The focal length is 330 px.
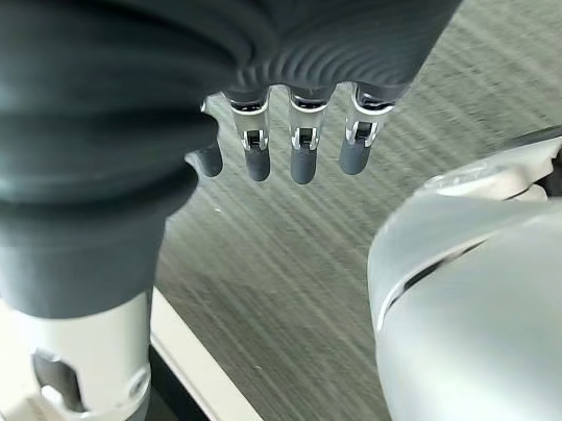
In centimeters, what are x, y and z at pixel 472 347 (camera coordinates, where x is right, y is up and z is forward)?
(6.7, -4.8, 11.6)

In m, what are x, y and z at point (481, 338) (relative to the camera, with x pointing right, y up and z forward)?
(0.070, -0.045, 0.117)

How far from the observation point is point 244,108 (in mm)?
150

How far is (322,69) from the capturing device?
0.295 ft

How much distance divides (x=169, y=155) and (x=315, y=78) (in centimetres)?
5.3

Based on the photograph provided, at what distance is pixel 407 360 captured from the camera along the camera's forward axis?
0.13 m

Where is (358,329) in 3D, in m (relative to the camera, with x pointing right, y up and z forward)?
(0.157, -0.245, 0.675)

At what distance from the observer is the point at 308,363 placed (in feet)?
2.42

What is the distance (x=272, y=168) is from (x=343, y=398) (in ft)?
1.71

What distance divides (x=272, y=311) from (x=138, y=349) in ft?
2.32

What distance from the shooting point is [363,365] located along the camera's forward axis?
68.1 centimetres

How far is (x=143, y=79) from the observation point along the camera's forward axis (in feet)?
0.17

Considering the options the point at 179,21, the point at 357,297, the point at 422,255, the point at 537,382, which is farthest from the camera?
the point at 357,297

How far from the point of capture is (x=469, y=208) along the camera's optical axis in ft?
0.57

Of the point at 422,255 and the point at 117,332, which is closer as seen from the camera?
the point at 117,332

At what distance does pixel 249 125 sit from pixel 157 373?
73.8cm

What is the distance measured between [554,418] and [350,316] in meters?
0.61

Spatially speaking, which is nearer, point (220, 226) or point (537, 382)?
point (537, 382)

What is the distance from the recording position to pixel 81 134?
0.05 m

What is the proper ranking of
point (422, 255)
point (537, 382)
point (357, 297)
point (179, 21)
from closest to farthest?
point (179, 21) < point (537, 382) < point (422, 255) < point (357, 297)

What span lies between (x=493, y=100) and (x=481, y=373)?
0.54 m

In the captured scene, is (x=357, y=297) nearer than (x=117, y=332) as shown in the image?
No

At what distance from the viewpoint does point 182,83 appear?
6.1 cm
